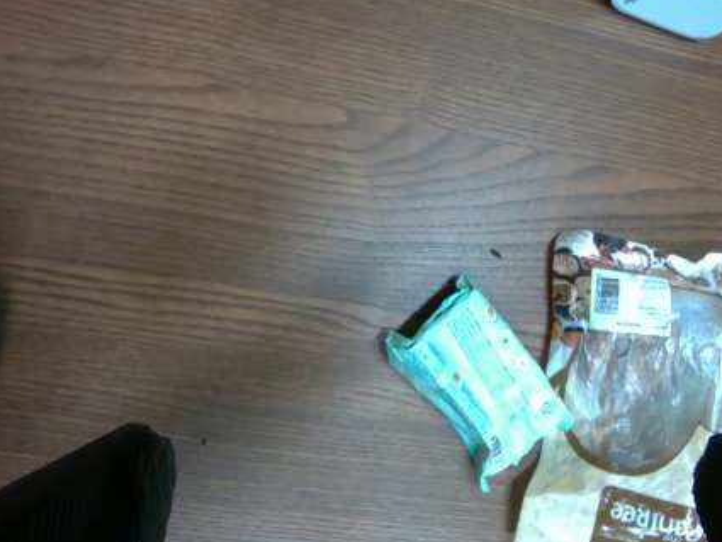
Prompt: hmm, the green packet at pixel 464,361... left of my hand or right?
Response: Looks like right.

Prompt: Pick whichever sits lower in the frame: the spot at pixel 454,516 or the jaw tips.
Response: In the frame, the spot at pixel 454,516 appears lower than the jaw tips.

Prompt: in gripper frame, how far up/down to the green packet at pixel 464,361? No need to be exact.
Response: Move 13 cm down.

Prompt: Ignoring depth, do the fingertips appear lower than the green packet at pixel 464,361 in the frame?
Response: Yes.

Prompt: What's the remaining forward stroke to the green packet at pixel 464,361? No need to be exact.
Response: Estimated 21 cm.

